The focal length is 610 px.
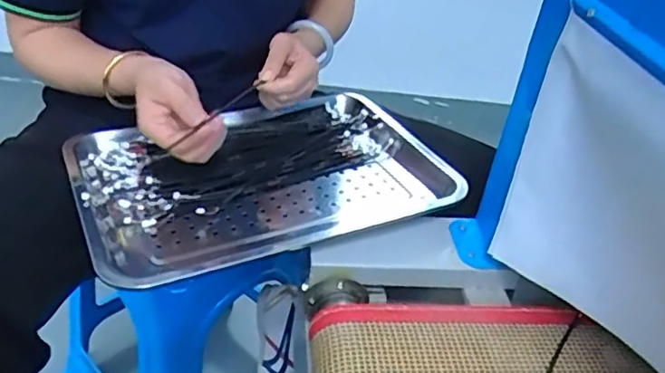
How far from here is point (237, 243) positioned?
2.025 feet

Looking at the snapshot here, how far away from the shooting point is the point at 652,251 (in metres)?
0.432

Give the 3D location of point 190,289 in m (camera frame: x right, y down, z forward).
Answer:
(-0.196, 0.142, 0.850)

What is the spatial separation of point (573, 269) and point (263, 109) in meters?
0.419

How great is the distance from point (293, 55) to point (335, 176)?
0.157 meters

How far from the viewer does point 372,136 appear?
781 mm

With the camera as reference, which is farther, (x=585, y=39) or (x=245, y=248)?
(x=245, y=248)

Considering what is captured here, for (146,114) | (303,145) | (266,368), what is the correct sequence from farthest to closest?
(266,368) → (303,145) → (146,114)

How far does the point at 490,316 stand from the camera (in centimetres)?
58.8

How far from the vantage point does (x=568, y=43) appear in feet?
1.644

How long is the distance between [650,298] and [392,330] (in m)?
0.207

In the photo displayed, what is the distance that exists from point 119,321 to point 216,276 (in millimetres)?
448

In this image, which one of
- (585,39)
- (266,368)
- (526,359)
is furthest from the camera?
(266,368)

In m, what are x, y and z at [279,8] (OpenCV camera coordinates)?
(-0.070, -0.235, 0.812)

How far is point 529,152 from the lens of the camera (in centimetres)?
55.5

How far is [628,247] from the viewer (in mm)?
458

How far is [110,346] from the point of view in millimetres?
1217

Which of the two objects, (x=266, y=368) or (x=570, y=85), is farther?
(x=266, y=368)

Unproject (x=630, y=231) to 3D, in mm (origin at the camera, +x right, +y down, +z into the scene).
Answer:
(218, 33, 451)

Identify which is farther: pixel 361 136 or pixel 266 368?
pixel 266 368

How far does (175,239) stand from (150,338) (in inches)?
13.77

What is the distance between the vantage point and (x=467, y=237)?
2.123 ft

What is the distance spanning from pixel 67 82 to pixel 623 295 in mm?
639
